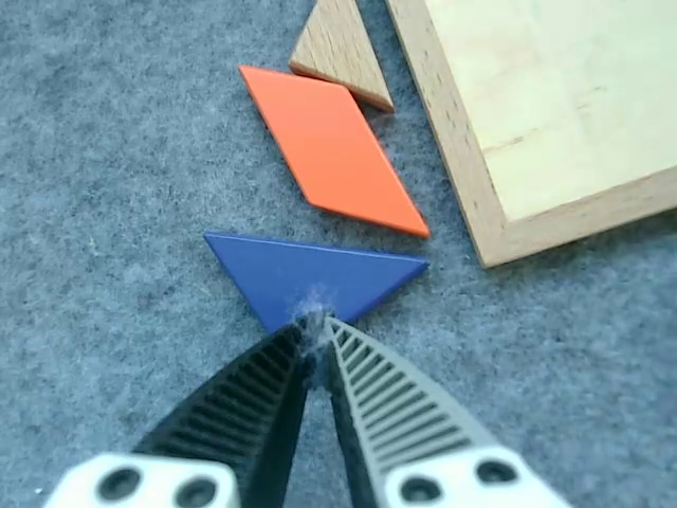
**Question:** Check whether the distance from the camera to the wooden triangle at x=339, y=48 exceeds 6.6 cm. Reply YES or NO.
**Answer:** YES

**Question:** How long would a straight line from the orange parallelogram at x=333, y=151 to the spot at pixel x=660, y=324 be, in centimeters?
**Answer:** 9.7 cm or so.

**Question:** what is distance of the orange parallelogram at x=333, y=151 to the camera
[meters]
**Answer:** That's 0.135 m.

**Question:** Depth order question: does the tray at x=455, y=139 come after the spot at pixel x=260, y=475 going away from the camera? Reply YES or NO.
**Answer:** YES

